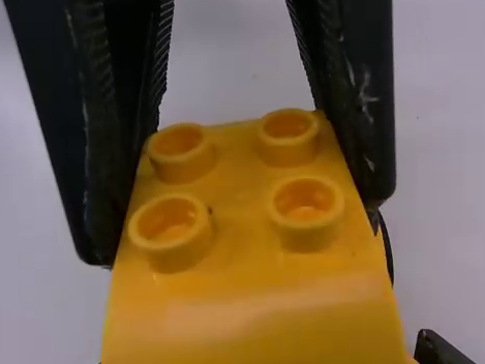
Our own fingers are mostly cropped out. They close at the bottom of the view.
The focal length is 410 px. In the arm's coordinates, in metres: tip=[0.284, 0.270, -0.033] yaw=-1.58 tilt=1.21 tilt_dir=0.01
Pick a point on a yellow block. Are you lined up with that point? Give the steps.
Yellow block: at (251, 349)
Where the gripper would land if it went straight down: (287, 356)
Offset right in the picture ≈ -0.002 m
Offset up in the picture ≈ -0.020 m
Picture right, in the arm's axes = (cos(yaw), sin(yaw)) = (cos(-1.58), sin(-1.58)) = (-0.009, -1.000)
Picture up, in the arm's axes = (-sin(yaw), cos(yaw)) = (1.000, -0.009)
Move = offset right × picture right + offset up × picture up = -0.002 × (-0.009, -1.000) + (-0.020) × (1.000, -0.009) = (-0.020, 0.002) m
New position = tip + move = (0.284, 0.270) + (-0.020, 0.002) = (0.264, 0.272) m
Distance to move = √((-0.020)² + 0.002²) = 0.02010 m
Lined up (within 0.02 m)? 0.02010 ≥ 0.02, so no
